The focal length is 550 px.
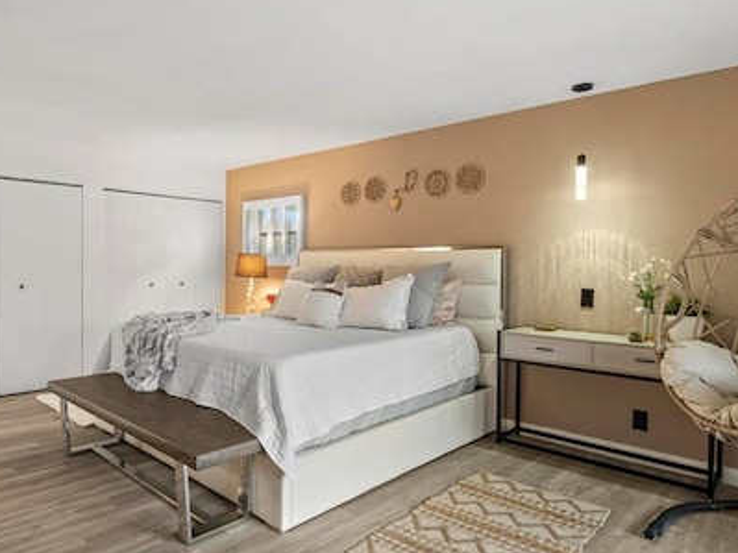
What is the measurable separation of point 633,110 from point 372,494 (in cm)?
290

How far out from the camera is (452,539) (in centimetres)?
260

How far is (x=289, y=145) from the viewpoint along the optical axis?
5.18m

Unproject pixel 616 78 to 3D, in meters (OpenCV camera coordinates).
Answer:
(1.51, -1.23, 3.51)

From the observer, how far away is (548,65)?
3229 mm

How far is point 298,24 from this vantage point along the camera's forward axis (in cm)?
257

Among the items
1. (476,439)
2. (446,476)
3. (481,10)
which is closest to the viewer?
(481,10)

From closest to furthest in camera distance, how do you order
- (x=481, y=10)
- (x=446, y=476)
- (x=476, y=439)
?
(x=481, y=10)
(x=446, y=476)
(x=476, y=439)

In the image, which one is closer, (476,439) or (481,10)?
(481,10)

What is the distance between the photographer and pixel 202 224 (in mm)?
6280

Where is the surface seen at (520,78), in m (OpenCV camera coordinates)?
(0.93, -1.24, 3.46)

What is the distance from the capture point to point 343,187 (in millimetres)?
5284

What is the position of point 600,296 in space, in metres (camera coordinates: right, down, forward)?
(1.53, 0.13, 3.86)

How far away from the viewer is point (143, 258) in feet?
18.7

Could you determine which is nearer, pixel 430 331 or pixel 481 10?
pixel 481 10

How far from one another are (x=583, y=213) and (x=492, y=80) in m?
1.14

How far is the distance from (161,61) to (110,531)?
2.47 m

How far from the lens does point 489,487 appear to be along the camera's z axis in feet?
10.5

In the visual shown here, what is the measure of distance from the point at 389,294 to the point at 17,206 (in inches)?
141

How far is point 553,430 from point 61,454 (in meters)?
3.34

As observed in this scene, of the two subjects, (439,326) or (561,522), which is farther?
(439,326)

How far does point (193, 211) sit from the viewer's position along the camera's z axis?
243 inches

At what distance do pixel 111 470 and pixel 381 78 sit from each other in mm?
2895
